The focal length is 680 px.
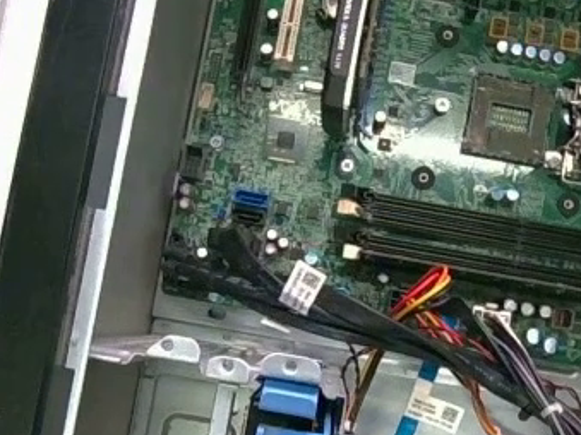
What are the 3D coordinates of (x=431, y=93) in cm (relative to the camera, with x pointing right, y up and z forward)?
(7.2, 6.3, 35.1)

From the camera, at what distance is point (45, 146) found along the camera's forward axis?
7.54 inches

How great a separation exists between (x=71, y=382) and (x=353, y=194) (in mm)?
177

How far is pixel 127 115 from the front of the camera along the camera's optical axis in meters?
0.199

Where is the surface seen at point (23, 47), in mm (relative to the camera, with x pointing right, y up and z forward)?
(-144, 91, 392)

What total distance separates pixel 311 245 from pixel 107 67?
0.549 ft

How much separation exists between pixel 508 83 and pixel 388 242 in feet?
0.342

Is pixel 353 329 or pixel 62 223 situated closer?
pixel 62 223

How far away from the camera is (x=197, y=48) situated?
353 millimetres

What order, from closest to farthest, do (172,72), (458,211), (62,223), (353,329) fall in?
(62,223), (353,329), (172,72), (458,211)

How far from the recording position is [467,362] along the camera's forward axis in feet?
0.889

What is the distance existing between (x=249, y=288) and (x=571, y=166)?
17.7 cm

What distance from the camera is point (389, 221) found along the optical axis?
0.334 meters

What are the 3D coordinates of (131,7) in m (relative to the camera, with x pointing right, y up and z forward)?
(-0.044, 0.058, 0.201)

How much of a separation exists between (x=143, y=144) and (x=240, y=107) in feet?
0.286

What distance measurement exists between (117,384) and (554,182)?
0.772 ft

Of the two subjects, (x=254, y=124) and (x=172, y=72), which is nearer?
(x=172, y=72)

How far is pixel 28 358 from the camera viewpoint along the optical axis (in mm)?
184

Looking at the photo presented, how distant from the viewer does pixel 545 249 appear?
12.97 inches

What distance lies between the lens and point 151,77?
10.88 inches

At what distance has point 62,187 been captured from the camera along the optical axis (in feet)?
0.623

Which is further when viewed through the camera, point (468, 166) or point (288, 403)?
point (468, 166)

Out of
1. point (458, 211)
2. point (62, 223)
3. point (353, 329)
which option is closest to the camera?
point (62, 223)
